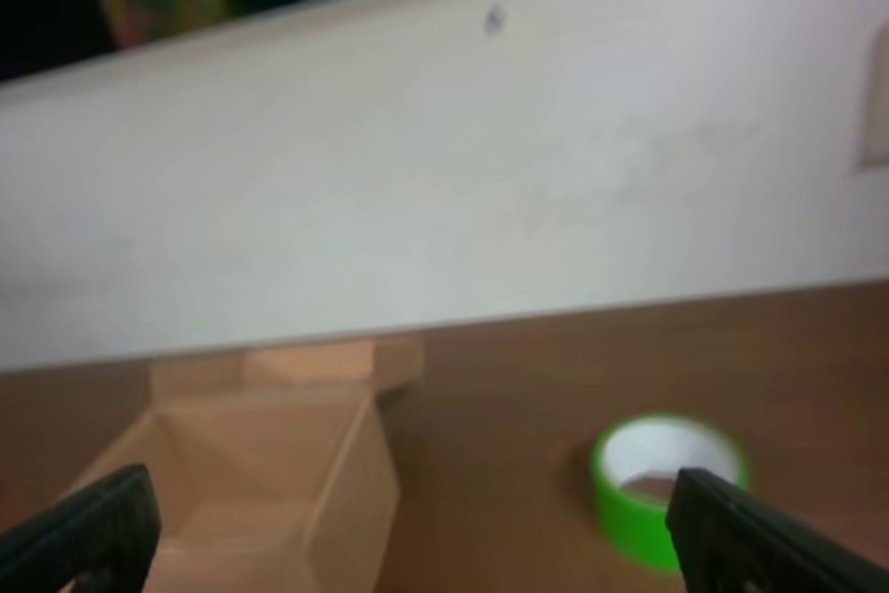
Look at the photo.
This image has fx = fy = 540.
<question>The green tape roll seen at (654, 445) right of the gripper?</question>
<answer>Yes</answer>
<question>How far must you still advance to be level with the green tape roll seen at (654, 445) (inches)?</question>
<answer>9.3 inches</answer>
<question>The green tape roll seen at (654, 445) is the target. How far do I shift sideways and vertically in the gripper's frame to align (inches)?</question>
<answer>Right by 6.7 inches, down by 7.4 inches</answer>
